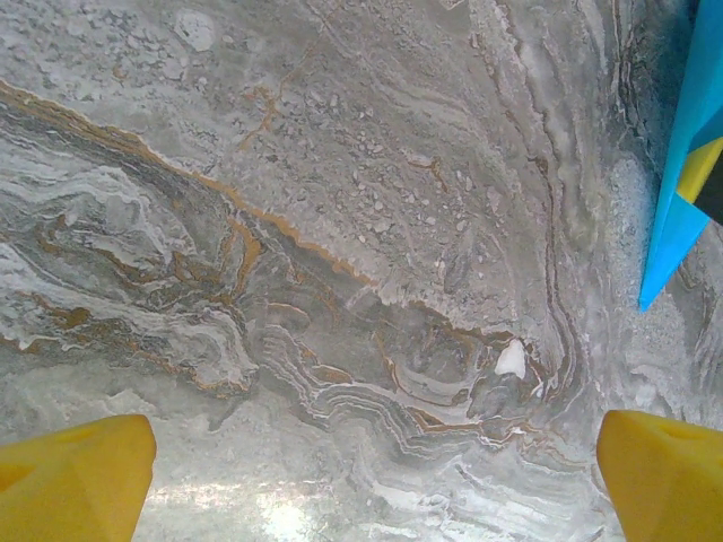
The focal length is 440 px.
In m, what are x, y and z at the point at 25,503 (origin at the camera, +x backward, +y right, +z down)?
(-0.061, -0.047, 0.032)

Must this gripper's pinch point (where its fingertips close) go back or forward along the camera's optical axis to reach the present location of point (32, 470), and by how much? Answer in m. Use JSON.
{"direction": "back", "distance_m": 0.025}

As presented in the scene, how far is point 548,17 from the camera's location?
0.631 ft

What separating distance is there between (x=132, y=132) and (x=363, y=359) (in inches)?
4.08

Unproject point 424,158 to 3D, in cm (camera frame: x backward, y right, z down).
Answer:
(-16.7, 2.2, -4.3)

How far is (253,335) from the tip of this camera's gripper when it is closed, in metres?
0.06

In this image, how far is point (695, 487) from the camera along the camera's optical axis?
66mm

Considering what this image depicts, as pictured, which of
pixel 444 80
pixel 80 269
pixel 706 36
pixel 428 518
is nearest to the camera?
pixel 80 269

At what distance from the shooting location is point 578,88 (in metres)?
0.21

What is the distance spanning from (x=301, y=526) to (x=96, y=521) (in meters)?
0.10

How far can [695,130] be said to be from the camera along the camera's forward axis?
0.22 meters

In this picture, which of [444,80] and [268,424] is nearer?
[268,424]

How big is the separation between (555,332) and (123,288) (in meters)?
0.19

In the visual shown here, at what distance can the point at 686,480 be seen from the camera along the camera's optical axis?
6.8 centimetres

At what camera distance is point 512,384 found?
0.684 ft

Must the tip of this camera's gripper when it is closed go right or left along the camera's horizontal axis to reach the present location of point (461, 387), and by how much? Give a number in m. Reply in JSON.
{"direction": "right", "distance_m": 0.040}

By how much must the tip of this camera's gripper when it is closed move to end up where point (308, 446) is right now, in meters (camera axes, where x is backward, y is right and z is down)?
(-0.063, -0.022, 0.027)

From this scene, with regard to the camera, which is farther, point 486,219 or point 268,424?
point 486,219

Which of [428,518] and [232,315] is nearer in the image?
[232,315]

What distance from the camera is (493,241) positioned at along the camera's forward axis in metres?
0.19

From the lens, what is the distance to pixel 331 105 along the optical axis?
0.477 ft

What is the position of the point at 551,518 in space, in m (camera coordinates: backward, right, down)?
(-0.239, 0.101, 0.135)

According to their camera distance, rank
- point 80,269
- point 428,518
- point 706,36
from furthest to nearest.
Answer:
point 706,36 → point 428,518 → point 80,269

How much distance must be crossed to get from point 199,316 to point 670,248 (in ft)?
0.82

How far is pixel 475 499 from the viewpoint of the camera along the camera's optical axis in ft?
0.67

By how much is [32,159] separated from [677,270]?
0.33m
